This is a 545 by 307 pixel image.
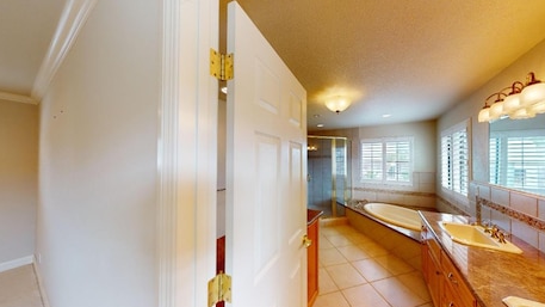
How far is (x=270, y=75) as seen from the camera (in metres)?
0.97

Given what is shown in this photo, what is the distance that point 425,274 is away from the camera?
2.05 metres

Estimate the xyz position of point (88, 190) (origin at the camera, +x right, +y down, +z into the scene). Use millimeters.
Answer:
(-872, 183, 1210)

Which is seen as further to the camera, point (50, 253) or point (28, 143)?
point (28, 143)

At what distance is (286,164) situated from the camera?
111 centimetres

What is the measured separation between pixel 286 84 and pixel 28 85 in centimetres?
333

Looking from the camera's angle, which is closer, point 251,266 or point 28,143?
point 251,266

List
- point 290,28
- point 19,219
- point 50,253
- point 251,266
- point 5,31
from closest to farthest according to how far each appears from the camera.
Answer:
point 251,266 < point 290,28 < point 5,31 < point 50,253 < point 19,219

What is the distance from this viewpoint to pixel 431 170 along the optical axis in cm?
378

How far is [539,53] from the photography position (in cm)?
130

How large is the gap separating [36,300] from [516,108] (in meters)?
4.65

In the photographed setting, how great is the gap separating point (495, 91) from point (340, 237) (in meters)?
2.85

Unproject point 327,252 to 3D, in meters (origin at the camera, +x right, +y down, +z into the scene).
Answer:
(0.85, 1.42, 3.04)

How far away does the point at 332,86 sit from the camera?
2.41 m

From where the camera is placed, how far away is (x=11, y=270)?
3.22 m

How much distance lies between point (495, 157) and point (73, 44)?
3362 mm

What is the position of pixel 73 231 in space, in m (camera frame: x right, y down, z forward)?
(-1.16, 0.47, 1.48)

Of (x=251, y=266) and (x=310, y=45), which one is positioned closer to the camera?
(x=251, y=266)

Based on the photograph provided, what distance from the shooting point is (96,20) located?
1.23 meters

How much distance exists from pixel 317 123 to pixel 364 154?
126cm

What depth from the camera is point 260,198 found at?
88 cm

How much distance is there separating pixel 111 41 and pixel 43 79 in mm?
2155

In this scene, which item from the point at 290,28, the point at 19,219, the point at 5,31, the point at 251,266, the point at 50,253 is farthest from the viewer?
the point at 19,219
